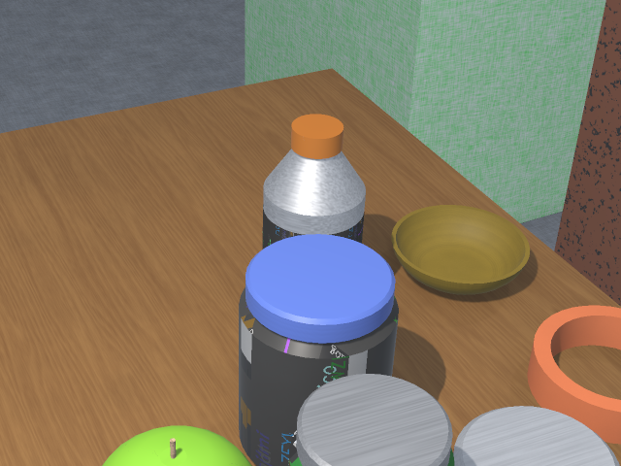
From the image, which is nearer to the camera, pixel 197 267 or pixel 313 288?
pixel 313 288

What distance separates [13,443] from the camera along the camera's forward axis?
572mm

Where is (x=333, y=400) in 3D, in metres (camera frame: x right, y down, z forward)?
(0.010, 0.075, 0.469)

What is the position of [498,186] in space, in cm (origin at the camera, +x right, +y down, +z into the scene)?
(40.4, -9.9, 225.5)

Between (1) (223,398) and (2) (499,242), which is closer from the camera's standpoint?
(1) (223,398)

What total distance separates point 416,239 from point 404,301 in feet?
0.196

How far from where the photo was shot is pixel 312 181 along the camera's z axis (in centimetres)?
59.8

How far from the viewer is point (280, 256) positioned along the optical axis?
0.532 m

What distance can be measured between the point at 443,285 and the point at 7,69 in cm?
246.7

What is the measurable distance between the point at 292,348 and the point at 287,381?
2.0 centimetres

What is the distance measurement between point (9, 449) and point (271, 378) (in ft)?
0.525

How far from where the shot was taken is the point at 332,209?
1.969 feet

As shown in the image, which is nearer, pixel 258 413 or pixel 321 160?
pixel 258 413

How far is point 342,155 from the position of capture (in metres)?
0.609

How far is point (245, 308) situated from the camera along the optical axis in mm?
524

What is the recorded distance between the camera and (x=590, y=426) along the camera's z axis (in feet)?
1.931

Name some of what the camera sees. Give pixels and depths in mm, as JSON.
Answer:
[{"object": "jar", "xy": [308, 332], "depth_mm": 495}]

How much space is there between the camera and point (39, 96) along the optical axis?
2.779m
